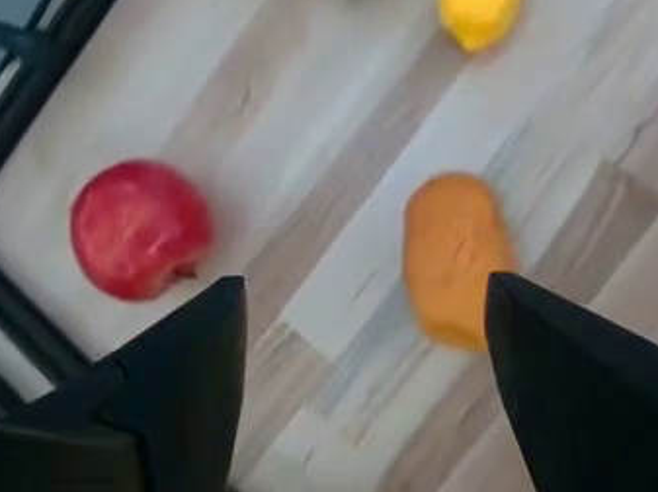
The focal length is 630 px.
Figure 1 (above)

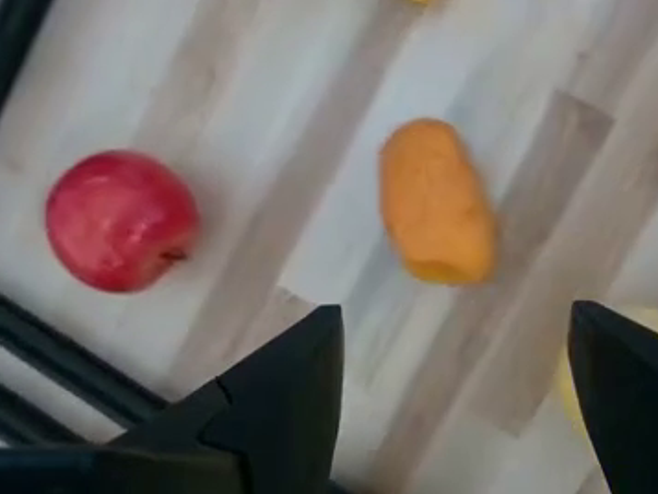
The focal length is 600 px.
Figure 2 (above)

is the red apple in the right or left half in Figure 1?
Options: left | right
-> left
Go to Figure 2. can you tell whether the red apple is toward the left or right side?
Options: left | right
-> left
